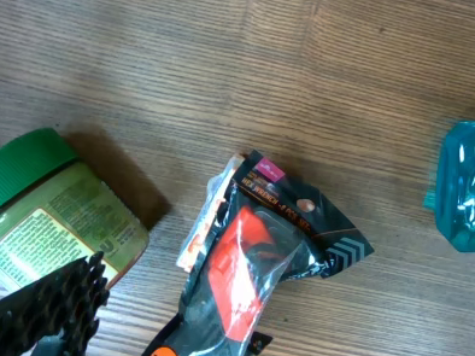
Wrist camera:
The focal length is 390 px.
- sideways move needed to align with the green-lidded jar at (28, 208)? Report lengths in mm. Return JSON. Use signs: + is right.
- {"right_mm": -120}
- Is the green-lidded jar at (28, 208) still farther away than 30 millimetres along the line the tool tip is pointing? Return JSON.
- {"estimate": true}
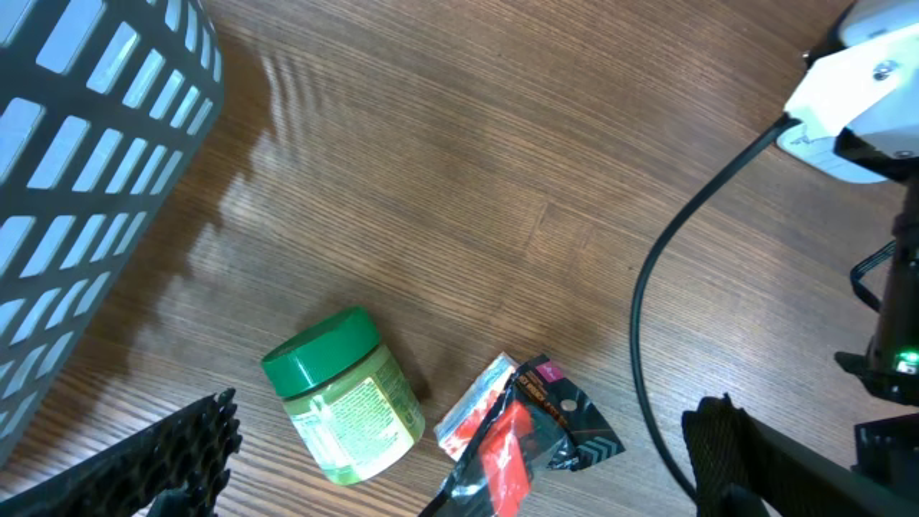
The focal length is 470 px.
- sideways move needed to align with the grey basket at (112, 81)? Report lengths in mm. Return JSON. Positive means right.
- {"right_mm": -116}
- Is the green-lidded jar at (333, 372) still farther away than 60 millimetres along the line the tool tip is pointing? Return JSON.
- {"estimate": true}
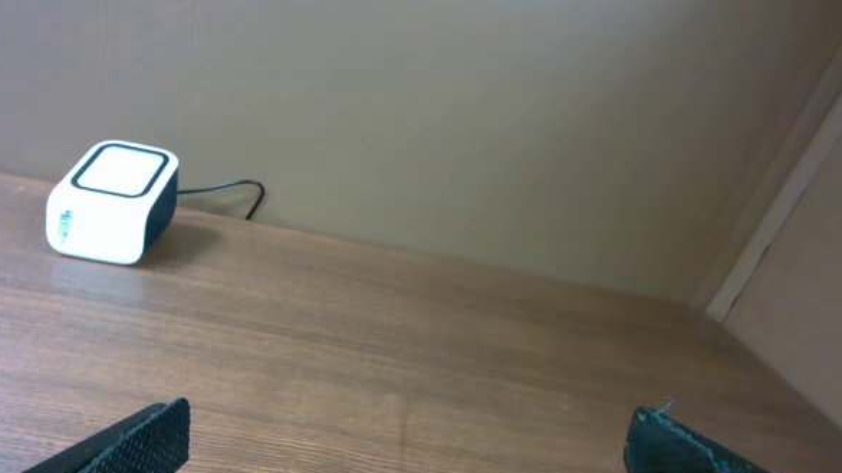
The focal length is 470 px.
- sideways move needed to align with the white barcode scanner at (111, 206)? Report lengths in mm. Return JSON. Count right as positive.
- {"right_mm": -278}
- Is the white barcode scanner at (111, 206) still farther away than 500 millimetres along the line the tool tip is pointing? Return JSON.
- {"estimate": false}
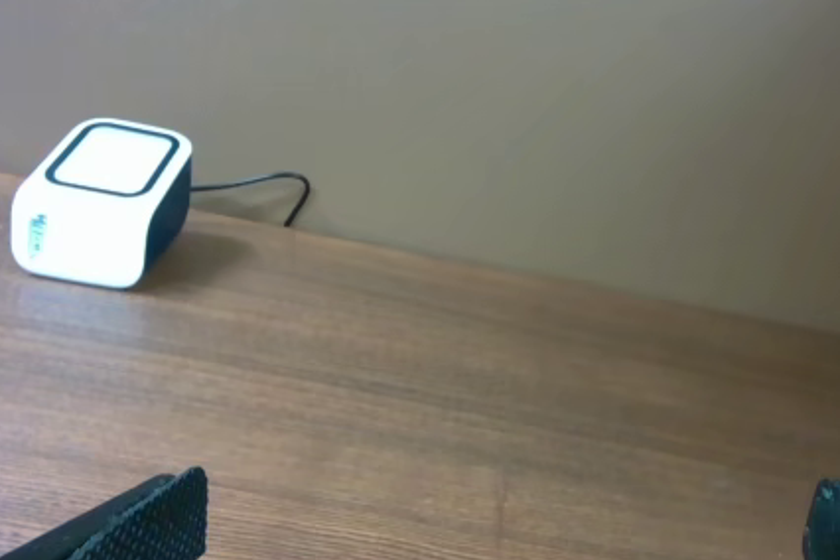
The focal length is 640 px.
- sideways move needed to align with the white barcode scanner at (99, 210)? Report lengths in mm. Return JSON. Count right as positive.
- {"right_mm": -279}
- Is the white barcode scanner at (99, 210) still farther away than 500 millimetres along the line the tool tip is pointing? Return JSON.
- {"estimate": false}
